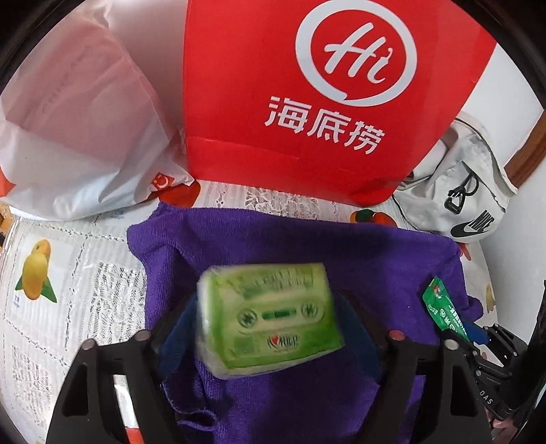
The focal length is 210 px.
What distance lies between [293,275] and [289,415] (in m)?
0.114

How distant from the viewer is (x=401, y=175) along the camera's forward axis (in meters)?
0.179

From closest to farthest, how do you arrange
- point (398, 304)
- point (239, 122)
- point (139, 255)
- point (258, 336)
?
point (258, 336) < point (139, 255) < point (239, 122) < point (398, 304)

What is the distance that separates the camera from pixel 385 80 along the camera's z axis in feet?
0.320

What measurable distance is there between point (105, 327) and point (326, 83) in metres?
0.239

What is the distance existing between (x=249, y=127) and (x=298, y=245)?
3.98 inches

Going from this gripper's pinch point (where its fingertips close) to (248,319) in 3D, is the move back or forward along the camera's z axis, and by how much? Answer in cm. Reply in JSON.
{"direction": "back", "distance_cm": 4.1}

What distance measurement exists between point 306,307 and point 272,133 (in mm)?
128

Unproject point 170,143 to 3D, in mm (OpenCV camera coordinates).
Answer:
(-95, -90, 170)

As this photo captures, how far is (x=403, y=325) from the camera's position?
16.9cm

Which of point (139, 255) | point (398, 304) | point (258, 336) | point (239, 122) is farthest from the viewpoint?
point (398, 304)

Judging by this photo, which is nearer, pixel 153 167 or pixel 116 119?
pixel 116 119

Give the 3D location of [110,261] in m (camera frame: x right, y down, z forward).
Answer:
(-0.134, 0.020, 0.139)

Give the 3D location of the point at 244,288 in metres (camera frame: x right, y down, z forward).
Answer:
(-0.012, 0.024, 0.096)

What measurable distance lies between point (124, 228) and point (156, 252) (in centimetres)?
6.7

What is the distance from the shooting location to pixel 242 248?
5.96 inches

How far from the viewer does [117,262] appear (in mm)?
140

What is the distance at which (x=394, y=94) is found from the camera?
10.5cm

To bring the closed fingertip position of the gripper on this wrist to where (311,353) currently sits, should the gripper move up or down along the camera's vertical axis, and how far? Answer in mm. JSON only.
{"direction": "down", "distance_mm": 22}

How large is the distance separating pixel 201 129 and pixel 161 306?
13.5cm

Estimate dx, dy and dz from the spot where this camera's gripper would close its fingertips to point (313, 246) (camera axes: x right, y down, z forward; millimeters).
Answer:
(36, -28, 39)

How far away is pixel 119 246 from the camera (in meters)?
0.147

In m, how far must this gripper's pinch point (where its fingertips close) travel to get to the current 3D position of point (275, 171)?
0.110

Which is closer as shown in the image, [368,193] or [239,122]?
[239,122]

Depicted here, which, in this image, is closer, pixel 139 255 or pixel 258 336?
pixel 258 336

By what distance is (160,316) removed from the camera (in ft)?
0.346

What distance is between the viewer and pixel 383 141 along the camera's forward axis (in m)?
0.146
